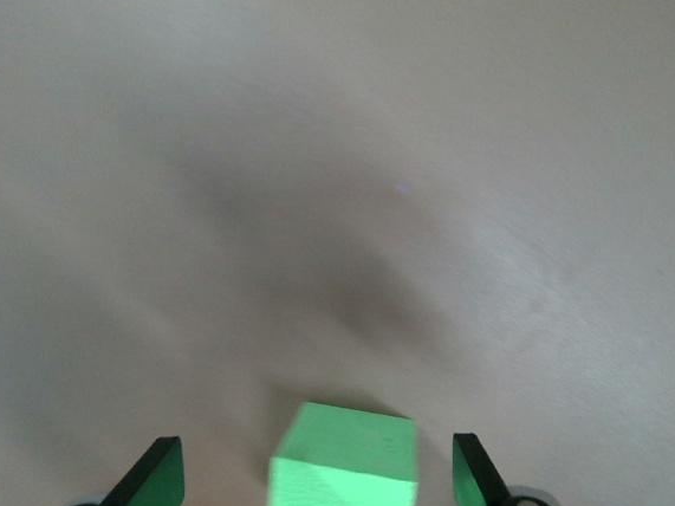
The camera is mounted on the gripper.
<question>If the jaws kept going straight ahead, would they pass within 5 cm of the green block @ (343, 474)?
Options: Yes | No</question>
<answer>Yes</answer>
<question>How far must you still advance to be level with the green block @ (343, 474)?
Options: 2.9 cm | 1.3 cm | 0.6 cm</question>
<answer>2.9 cm</answer>
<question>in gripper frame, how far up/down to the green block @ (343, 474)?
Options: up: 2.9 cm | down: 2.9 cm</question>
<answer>down: 2.9 cm</answer>
